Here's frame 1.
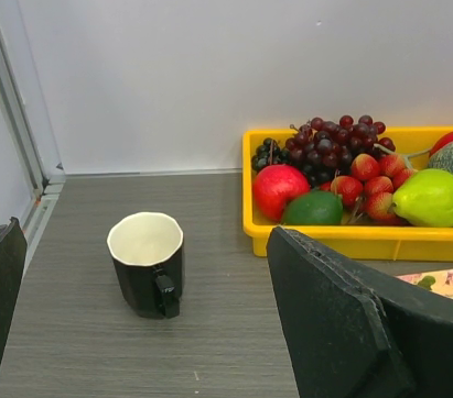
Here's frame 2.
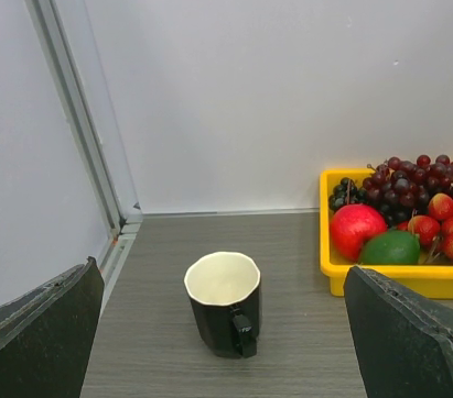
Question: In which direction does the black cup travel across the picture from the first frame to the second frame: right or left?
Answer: right

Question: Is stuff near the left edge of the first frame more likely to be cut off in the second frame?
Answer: no

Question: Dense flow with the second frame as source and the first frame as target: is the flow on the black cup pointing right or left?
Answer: left

